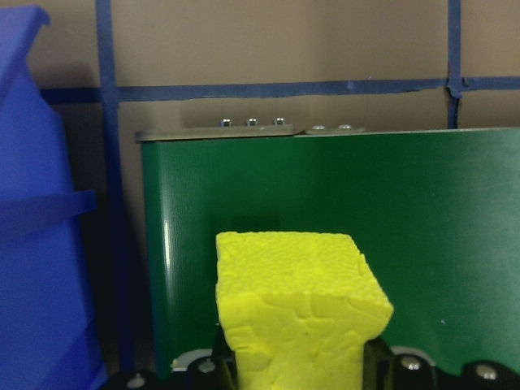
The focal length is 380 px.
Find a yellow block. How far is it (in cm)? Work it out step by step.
Pixel: (302, 301)
Edge pixels: (218, 310), (392, 310)
Size in pixels = 392 - 218 = 174 px
True size ≈ 5.6 cm
Distance = focal length × true size / size in pixels = 380 × 5.6 / 174 = 12.2 cm
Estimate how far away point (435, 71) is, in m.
0.27
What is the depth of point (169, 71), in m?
0.25
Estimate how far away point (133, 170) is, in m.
0.25
